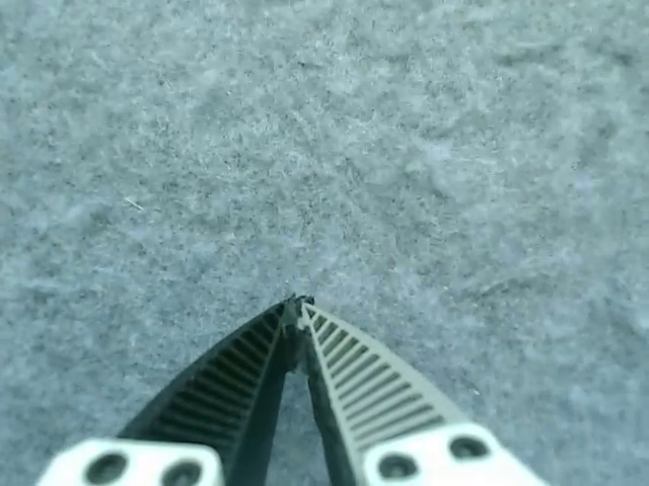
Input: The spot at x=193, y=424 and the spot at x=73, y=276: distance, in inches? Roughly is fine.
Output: 3
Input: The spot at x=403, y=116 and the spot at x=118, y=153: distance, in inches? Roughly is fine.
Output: 4
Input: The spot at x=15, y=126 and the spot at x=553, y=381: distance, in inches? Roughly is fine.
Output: 7
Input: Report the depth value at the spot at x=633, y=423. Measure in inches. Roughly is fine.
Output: 5
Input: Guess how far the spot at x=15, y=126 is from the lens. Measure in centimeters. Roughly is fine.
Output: 14
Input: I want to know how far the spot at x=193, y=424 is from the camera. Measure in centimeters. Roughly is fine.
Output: 8
